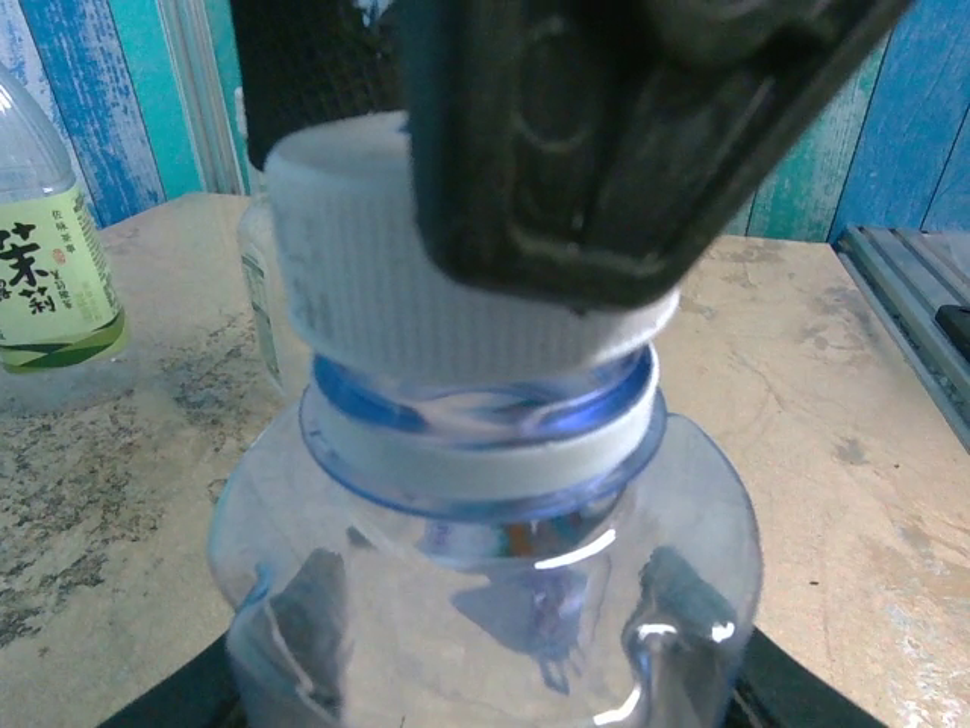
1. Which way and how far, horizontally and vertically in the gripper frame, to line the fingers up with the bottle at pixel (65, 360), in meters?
Left by 0.227 m, down by 0.067 m.
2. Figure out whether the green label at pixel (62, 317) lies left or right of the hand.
Left.
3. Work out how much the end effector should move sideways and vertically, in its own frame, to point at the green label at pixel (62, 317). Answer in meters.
Left by 0.221 m, down by 0.043 m.
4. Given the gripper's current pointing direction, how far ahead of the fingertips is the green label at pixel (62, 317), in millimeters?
About 209 mm.
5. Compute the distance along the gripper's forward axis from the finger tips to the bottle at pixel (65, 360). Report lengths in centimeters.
About 20.8 cm.
